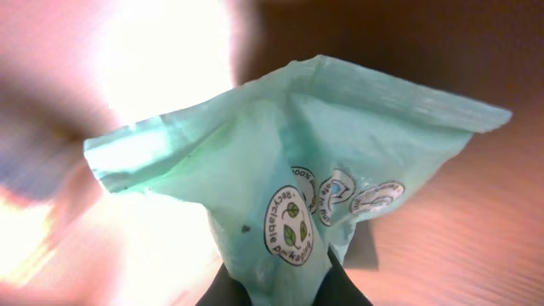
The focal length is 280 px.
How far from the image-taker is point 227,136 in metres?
0.066

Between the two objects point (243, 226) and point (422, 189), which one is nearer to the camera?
point (243, 226)

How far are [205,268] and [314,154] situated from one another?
0.341ft

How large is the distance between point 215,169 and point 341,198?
0.046 m

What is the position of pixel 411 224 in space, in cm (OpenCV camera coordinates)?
(5.6, 2.9, 10.9)

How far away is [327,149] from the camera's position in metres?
0.079

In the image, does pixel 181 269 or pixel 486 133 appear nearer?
pixel 486 133

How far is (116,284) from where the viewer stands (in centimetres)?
17.4

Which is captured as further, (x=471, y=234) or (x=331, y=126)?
(x=471, y=234)

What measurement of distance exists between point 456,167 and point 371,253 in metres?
0.058

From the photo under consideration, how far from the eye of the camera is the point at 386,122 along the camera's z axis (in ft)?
0.260

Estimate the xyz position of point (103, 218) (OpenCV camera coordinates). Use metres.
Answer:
(-0.077, 0.031, 0.127)

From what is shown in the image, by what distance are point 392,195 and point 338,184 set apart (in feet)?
0.064

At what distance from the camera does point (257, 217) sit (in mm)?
66

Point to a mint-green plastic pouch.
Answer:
(289, 178)

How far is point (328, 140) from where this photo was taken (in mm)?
78

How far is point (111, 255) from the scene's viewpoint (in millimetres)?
149

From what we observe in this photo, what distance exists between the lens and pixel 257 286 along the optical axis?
0.066m
